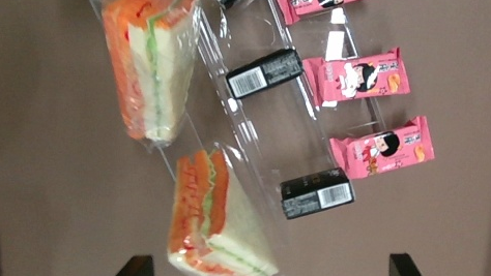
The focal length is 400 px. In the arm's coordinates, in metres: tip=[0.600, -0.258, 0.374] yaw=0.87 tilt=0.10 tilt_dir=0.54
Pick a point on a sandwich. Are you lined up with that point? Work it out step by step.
Sandwich: pixel (219, 224)
Where the gripper would land: (267, 116)
Error right in the image ~ -0.039 m
Error up in the image ~ -0.044 m
Image right, in the arm's axes = (cos(yaw), sin(yaw)) = (cos(0.87), sin(0.87)) = (0.645, 0.764)
Image up, in the arm's axes = (-sin(yaw), cos(yaw)) = (-0.764, 0.645)
Move = error right * image right + error up * image up = -0.039 * (0.645, 0.764) + (-0.044) * (-0.764, 0.645) = (0.008, -0.058) m
New position = tip + move = (0.600, -0.258) + (0.008, -0.058) = (0.608, -0.316) m
Distance to move = sqrt(0.008**2 + (-0.058)**2) = 0.059 m
Lined up (within 0.02 m)? 0.059 >= 0.02, so no
